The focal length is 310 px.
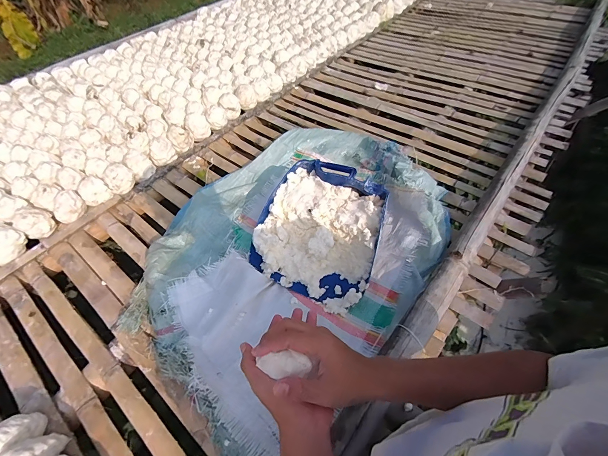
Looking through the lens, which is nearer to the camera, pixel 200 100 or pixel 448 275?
pixel 448 275

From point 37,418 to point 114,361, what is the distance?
143 mm

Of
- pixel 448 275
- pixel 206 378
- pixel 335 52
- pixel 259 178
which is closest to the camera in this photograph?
pixel 206 378

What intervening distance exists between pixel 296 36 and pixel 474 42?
828 mm

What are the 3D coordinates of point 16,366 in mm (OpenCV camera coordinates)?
(-625, 301, 669)

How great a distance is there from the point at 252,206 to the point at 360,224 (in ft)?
1.157

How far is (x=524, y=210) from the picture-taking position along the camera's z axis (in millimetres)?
829

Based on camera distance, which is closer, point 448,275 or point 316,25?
point 448,275

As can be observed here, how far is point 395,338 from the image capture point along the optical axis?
1.869ft

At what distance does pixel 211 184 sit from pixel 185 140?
0.251 meters

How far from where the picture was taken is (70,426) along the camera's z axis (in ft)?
1.956

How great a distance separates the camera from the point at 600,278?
3.657 feet

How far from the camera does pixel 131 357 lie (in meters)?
0.679

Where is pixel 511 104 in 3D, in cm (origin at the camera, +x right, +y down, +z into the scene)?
(75.3, -45.0, 111.5)

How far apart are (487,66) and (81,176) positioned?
159.0 cm

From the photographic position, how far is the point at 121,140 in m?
1.056

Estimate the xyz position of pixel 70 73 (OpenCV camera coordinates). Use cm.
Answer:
(-101.2, -67.2, 133.4)

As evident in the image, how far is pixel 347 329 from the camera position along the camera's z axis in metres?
0.667

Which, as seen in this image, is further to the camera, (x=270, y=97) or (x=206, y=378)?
(x=270, y=97)

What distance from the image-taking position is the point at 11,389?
641 millimetres

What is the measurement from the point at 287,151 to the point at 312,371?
2.642 ft

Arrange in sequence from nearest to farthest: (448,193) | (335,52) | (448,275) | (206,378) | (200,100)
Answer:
(206,378) → (448,275) → (448,193) → (200,100) → (335,52)

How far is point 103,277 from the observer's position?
810 millimetres
